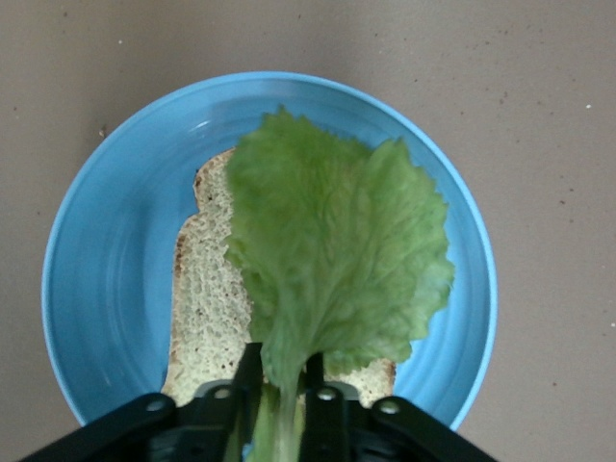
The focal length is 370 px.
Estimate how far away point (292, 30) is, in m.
0.177
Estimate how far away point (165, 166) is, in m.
0.168
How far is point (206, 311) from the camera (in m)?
0.154
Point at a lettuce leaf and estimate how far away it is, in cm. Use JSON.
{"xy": [338, 260], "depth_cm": 13.2}
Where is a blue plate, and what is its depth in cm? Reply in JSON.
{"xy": [106, 289], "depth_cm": 17.1}
